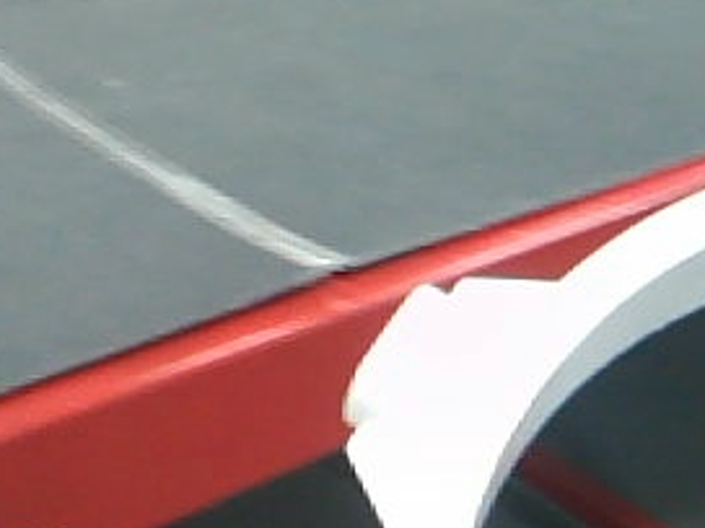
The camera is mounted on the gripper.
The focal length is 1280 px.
Tell me how far into the scene the spot at x=110, y=37 sits, measured from the camera. Use cm. A rough figure will do. Just the number. -> 109
Please tell me the depth of the spot at x=390, y=58 as seen from the camera. Use cm. A rough figure will do. Just the number. -> 104
what is distance of the spot at x=143, y=42 to the camera
Use cm. A rough figure will do. Just the number. -> 108
